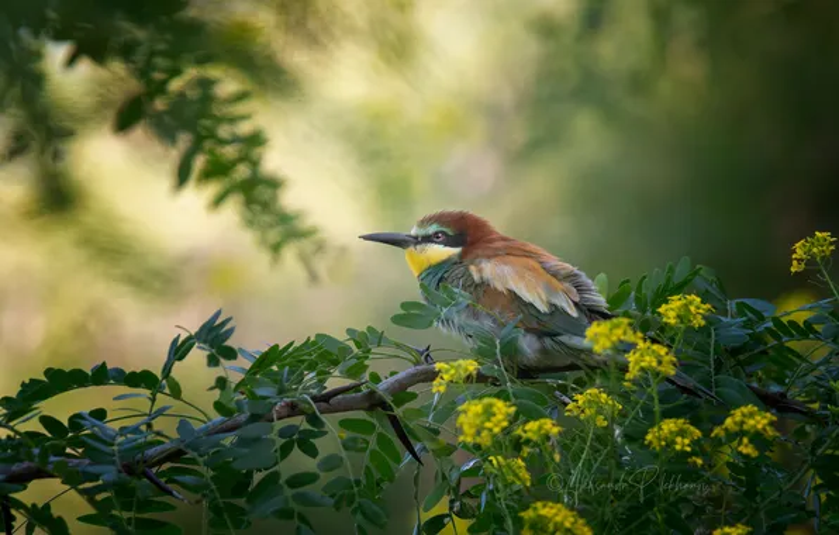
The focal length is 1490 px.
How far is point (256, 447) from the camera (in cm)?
74.3
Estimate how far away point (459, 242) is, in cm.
123.9
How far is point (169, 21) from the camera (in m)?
0.634
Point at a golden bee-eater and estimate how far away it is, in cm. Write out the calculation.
Location: (510, 290)
Opposite edges: (366, 234), (713, 397)
Apparent span = √((713 − 366)² + (397 − 234)²) = 383 px
Real span ≈ 28.0 cm
Distance from the camera = focal length × real span / apparent span = 1490 × 28.0 / 383 = 108.9 cm
